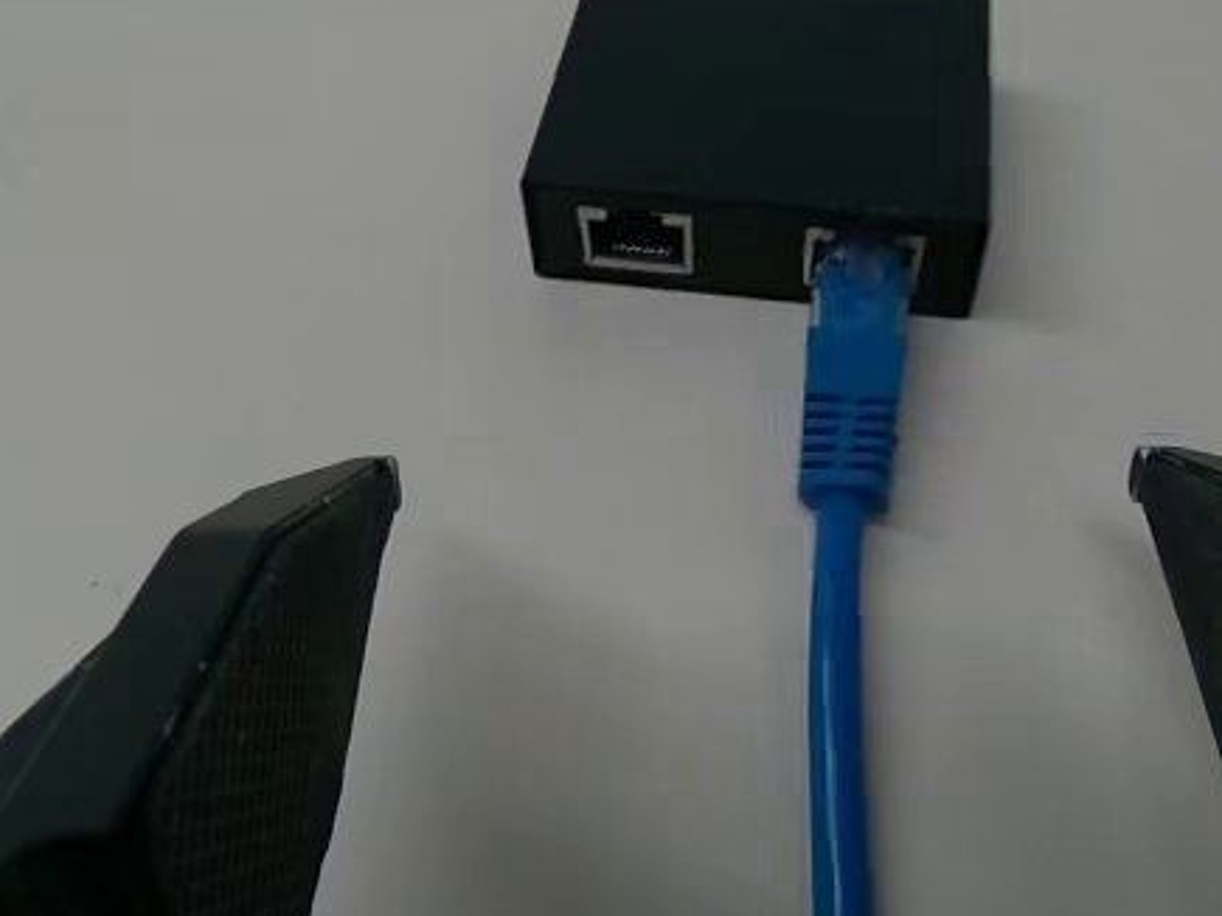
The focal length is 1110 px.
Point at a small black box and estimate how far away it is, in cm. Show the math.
Position in the image: (745, 110)
Endpoints: (546, 114), (988, 151)
Apparent size = √((988 - 546)² + (151 - 114)²) = 444 px
Physical size ≈ 5.4 cm
Depth = focal length · physical size / apparent size = 1110 · 5.4 / 444 = 13.5 cm
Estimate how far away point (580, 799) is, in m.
0.109
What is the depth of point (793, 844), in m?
0.108
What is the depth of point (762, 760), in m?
0.112
